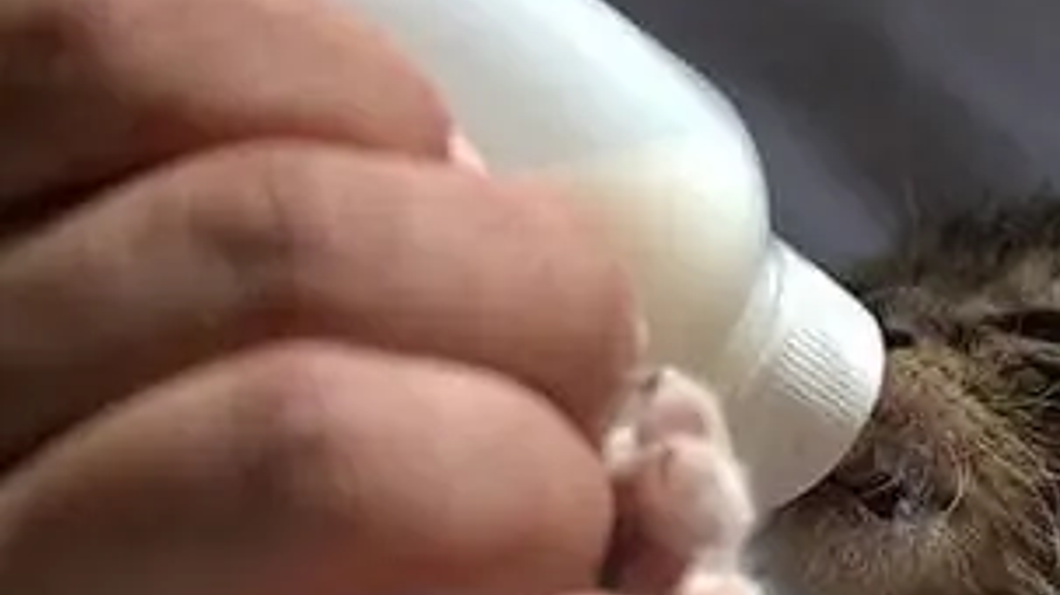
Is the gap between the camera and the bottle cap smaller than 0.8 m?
yes
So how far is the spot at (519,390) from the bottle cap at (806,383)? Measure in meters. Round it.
about 0.07 m
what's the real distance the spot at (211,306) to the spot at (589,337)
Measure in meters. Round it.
about 0.03 m
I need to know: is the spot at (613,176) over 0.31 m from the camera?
yes
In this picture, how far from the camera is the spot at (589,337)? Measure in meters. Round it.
about 0.35 m
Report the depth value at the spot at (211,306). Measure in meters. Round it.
about 0.34 m
